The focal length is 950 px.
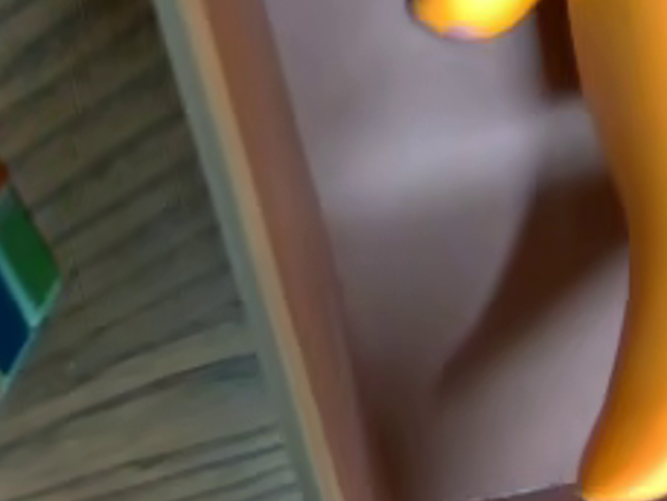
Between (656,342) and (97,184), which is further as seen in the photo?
(97,184)

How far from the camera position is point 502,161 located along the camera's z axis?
0.508 feet

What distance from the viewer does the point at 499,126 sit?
153 millimetres

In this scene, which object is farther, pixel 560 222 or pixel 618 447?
pixel 560 222

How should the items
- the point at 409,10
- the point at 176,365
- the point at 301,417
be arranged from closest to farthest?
the point at 301,417 < the point at 409,10 < the point at 176,365

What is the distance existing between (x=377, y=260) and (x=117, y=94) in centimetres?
5.1

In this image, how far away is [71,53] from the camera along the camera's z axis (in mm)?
148

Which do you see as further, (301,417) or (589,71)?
(589,71)

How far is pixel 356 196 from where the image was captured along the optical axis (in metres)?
0.156

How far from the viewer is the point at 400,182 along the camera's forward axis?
0.155 m

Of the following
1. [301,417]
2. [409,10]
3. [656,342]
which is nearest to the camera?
[301,417]

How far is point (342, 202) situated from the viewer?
156 millimetres

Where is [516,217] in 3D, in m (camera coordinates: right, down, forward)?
(0.030, -0.005, 0.159)

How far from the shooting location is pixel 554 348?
16.9 centimetres

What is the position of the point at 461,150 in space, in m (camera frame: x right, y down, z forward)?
(0.020, -0.016, 0.154)

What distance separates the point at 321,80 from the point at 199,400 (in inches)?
2.48

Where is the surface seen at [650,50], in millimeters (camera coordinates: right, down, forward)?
(33, -21, 101)

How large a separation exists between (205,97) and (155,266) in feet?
0.331

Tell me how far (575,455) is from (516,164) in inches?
2.30

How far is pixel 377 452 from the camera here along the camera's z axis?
0.568 feet

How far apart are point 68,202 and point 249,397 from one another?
0.157 ft

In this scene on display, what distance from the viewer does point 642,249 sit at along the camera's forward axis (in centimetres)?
11.1
